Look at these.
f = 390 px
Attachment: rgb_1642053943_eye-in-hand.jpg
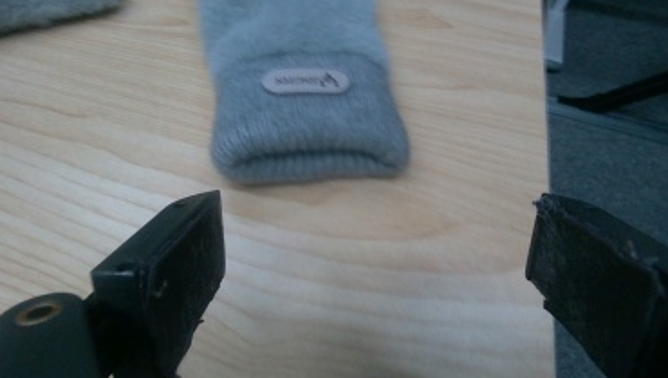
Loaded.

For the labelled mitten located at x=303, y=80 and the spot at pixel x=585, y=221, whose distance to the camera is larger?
the labelled mitten located at x=303, y=80
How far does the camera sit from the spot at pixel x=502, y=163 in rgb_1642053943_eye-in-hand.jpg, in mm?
195 mm
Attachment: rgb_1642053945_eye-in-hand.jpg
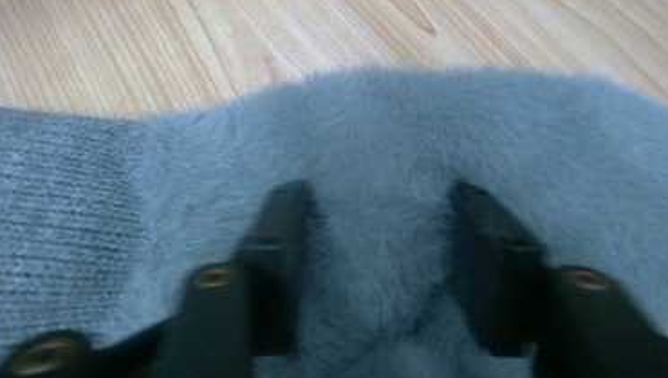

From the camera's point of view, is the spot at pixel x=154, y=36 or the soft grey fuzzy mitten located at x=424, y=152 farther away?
the spot at pixel x=154, y=36
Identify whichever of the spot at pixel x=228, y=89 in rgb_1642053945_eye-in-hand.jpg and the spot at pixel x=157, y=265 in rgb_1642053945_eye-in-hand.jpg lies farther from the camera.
the spot at pixel x=228, y=89 in rgb_1642053945_eye-in-hand.jpg
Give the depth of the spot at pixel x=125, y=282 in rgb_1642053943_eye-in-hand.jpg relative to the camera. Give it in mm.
62 mm
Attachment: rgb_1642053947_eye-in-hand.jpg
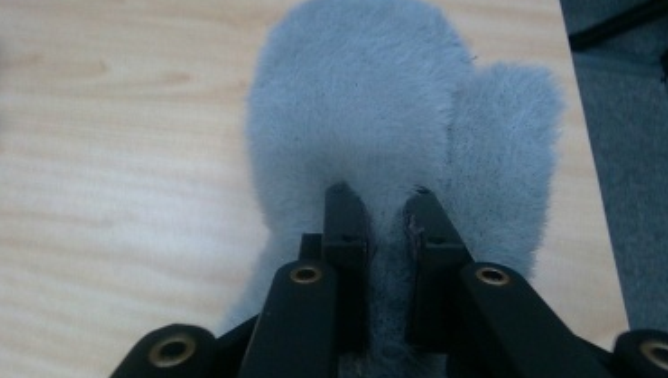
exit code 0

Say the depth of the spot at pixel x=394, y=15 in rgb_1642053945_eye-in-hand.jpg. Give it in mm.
152 mm
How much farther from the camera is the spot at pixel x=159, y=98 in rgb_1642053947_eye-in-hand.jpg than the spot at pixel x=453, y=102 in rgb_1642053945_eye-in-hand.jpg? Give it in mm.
99 mm
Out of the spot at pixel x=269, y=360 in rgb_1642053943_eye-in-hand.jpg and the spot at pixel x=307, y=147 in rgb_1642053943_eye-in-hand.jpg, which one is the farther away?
the spot at pixel x=307, y=147 in rgb_1642053943_eye-in-hand.jpg
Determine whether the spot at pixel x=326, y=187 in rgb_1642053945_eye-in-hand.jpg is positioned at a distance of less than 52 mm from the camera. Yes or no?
no
